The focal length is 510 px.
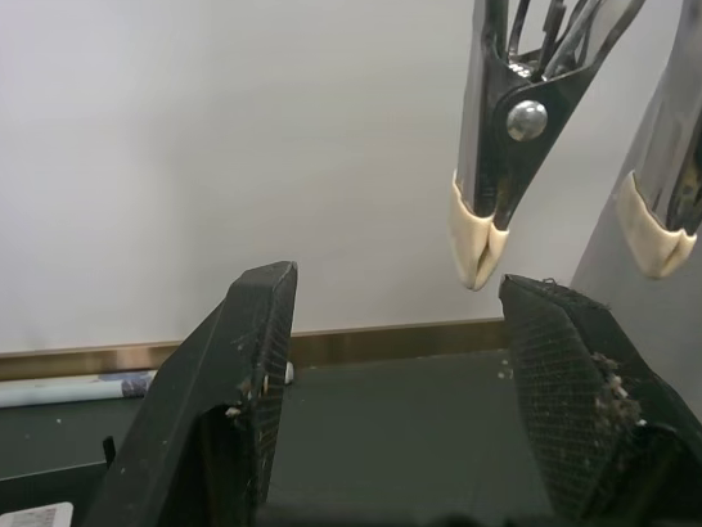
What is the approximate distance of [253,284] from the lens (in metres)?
0.083

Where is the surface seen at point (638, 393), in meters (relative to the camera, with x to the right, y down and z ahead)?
(0.037, 0.017, 0.064)

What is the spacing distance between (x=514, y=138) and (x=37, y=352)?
100.8 cm

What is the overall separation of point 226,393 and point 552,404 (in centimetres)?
5.0

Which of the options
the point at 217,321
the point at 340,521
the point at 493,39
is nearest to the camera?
the point at 340,521

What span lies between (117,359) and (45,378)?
0.441 ft

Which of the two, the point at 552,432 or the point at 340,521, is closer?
the point at 340,521

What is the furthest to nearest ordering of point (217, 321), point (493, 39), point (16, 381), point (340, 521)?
1. point (16, 381)
2. point (493, 39)
3. point (217, 321)
4. point (340, 521)

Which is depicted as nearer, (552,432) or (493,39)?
(552,432)

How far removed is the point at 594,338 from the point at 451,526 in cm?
3.9

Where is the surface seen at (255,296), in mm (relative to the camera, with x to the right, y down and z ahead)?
(-15, 5, 80)

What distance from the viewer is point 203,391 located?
0.063 m

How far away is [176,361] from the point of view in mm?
69

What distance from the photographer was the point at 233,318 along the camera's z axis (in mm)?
75

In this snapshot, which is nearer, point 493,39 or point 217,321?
point 217,321

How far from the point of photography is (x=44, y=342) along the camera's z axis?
90.4 cm

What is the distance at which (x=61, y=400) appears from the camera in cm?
92.9

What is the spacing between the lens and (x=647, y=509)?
63 mm

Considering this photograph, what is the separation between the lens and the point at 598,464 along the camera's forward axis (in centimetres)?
6.5

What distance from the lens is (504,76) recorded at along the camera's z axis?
0.121 m

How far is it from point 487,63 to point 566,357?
0.262 feet

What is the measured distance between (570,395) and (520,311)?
2.2cm

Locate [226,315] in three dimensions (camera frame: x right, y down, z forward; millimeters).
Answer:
(-19, 8, 76)
